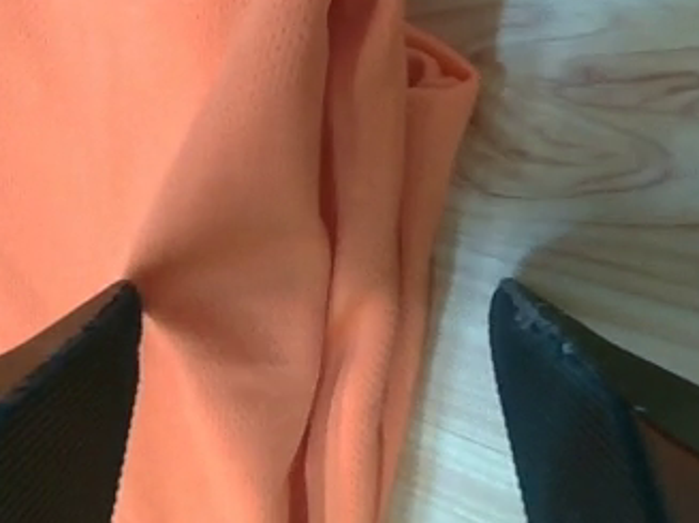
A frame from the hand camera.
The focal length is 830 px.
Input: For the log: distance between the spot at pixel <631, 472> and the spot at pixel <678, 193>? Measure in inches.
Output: About 2.1 inches
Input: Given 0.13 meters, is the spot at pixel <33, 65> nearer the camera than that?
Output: No
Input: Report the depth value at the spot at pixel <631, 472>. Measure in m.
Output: About 0.089 meters
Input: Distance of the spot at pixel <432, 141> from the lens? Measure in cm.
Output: About 13.6 centimeters
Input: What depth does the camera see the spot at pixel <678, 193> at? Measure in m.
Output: About 0.126 meters
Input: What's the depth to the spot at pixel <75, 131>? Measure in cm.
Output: About 17.2 centimeters
